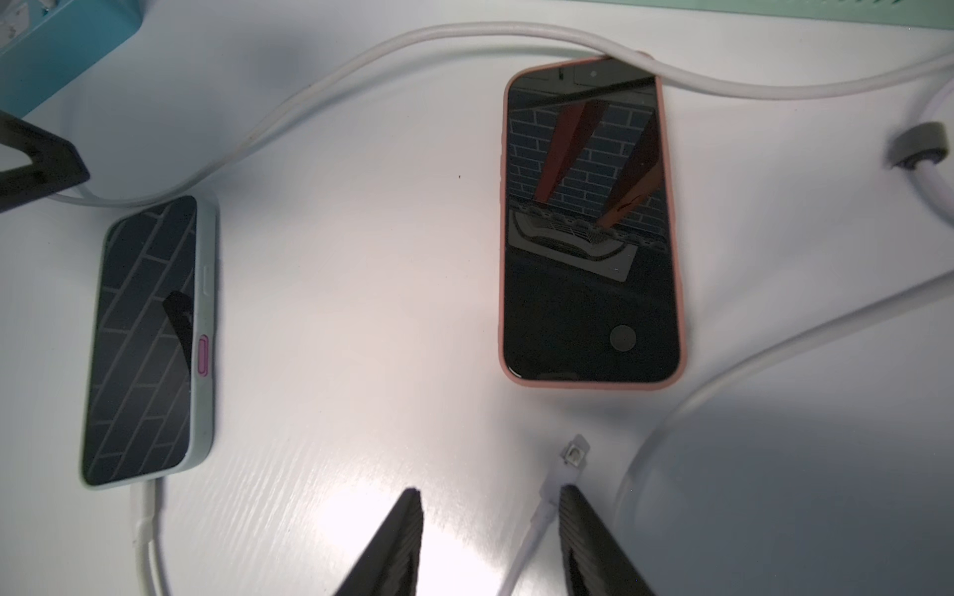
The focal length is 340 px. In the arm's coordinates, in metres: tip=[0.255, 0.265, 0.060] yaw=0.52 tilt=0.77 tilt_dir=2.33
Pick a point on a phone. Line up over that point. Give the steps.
Phone: pixel (591, 292)
Where the gripper would land: (510, 472)
Gap right in the image: about 0.038 m
Gap up in the image: about 0.070 m
Image right, in the arm's axes = (cos(yaw), sin(yaw)) = (cos(0.52), sin(0.52)) = (0.868, 0.497)
Image up, in the arm's axes = (-sin(yaw), cos(yaw)) = (-0.497, 0.868)
Move = gap right * image right + gap up * image up = 0.038 * (0.868, 0.497) + 0.070 * (-0.497, 0.868) = (-0.002, 0.080) m
Goal = tip + move = (0.255, 0.265) + (-0.002, 0.080) = (0.253, 0.345) m
Length of the move = sqrt((-0.002)^2 + 0.080^2) = 0.080 m
Already lined up (within 0.02 m)? 0.080 >= 0.02, so no
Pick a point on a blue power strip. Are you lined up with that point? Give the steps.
Blue power strip: pixel (94, 21)
Where the gripper would land: (510, 472)
Gap right in the image: about -0.319 m
Gap up in the image: about 0.294 m
Image right, in the arm's axes = (cos(yaw), sin(yaw)) = (cos(0.52), sin(0.52)) = (0.868, 0.497)
Image up, in the arm's axes = (-sin(yaw), cos(yaw)) = (-0.497, 0.868)
Move = gap right * image right + gap up * image up = -0.319 * (0.868, 0.497) + 0.294 * (-0.497, 0.868) = (-0.423, 0.097) m
Goal = tip + move = (0.255, 0.265) + (-0.423, 0.097) = (-0.168, 0.362) m
Length of the move = sqrt((-0.423)^2 + 0.097^2) = 0.434 m
Lined up (within 0.02 m)? 0.434 >= 0.02, so no
